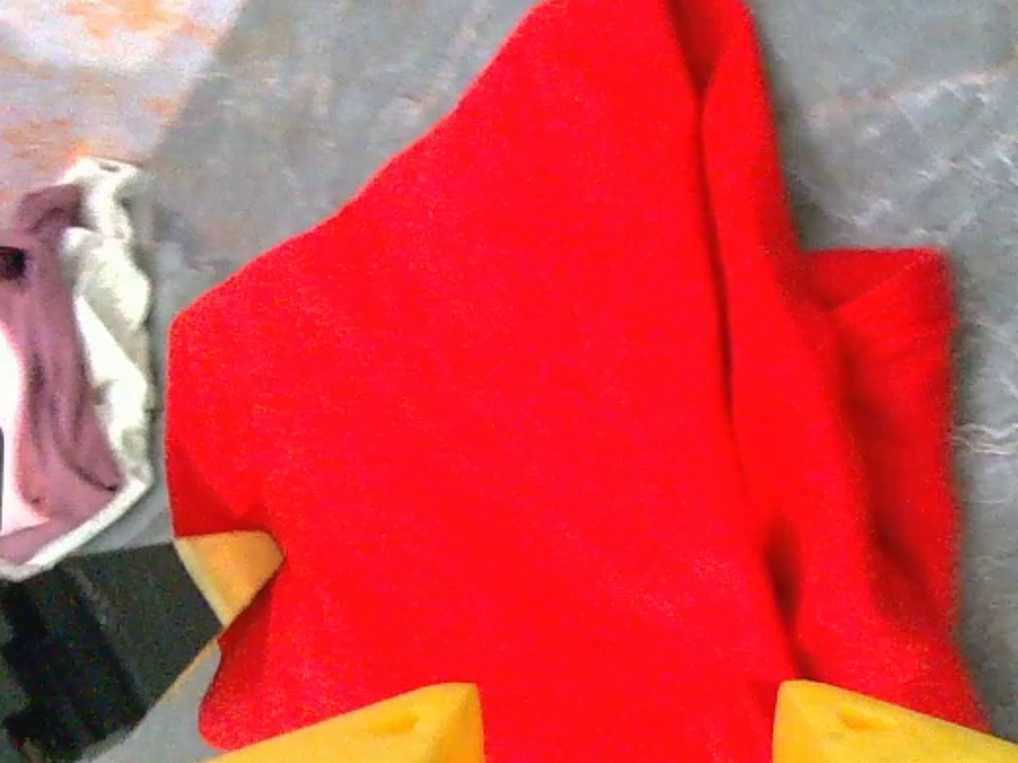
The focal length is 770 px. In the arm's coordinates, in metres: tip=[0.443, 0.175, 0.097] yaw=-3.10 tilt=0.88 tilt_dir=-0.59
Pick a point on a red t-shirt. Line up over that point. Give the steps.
Red t-shirt: pixel (519, 417)
Where the gripper would land: (866, 628)
Offset right in the image ≈ -0.098 m
Offset up in the image ≈ 0.040 m
Image right, in the arm's axes = (cos(yaw), sin(yaw)) = (cos(-3.10), sin(-3.10)) = (-0.999, -0.042)
Image up, in the arm's axes = (-sin(yaw), cos(yaw)) = (0.042, -0.999)
Move = offset right × image right + offset up × image up = -0.098 × (-0.999, -0.042) + 0.040 × (0.042, -0.999) = (0.100, -0.036) m
New position = tip + move = (0.443, 0.175) + (0.100, -0.036) = (0.543, 0.139) m
Distance to move = √(0.100² + (-0.036)²) = 0.106 m
Lined up before the move (within 0.02 m)? 0.106 ≥ 0.02, so no
